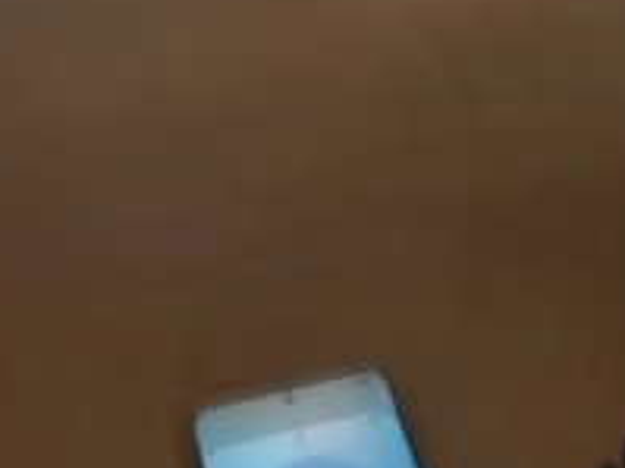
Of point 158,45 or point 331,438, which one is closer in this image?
point 331,438

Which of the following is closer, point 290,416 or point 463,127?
point 290,416

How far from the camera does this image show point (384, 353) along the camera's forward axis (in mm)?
411

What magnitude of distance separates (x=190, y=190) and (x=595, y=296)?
173mm

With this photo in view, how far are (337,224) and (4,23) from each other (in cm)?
21.8

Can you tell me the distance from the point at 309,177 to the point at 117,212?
8.7 centimetres

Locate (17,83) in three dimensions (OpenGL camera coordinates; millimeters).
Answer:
(-149, 75, -496)

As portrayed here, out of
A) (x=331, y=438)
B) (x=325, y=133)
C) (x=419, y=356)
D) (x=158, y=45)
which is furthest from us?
(x=158, y=45)

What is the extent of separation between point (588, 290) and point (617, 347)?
0.084 feet

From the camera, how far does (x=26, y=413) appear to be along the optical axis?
39.5cm

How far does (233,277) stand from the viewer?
431 mm

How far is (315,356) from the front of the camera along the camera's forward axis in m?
0.41

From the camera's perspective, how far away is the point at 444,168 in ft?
1.52

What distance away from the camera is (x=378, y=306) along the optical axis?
1.389 feet

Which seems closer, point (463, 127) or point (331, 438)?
point (331, 438)

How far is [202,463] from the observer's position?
1.253 ft

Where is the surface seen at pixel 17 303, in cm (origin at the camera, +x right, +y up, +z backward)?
(-12.4, -2.9, -42.3)

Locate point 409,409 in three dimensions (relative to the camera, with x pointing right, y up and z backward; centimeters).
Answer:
(3.4, -6.4, -39.7)

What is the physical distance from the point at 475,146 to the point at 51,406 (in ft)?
0.71

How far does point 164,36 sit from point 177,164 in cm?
8.6

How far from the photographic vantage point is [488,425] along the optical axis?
15.53 inches

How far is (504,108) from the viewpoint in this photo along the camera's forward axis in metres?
0.48

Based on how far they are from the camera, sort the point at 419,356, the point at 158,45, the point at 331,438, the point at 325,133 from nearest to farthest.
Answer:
the point at 331,438 < the point at 419,356 < the point at 325,133 < the point at 158,45
